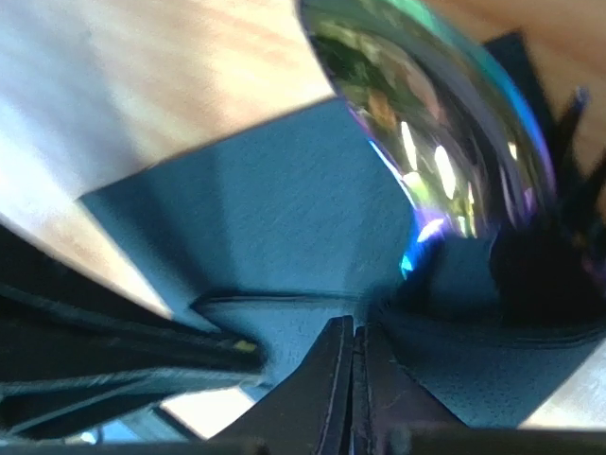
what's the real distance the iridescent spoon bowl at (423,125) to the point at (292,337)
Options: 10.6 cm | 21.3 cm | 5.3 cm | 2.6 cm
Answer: 10.6 cm
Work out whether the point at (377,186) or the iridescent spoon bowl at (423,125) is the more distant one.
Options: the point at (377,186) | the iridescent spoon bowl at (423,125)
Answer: the point at (377,186)
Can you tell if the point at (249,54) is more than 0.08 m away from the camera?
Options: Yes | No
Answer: Yes
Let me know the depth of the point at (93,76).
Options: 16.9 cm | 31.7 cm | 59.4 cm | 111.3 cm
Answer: 16.9 cm
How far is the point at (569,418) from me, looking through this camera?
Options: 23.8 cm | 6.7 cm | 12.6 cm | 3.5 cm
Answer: 12.6 cm
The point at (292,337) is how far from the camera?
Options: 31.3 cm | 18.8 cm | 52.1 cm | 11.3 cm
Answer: 18.8 cm
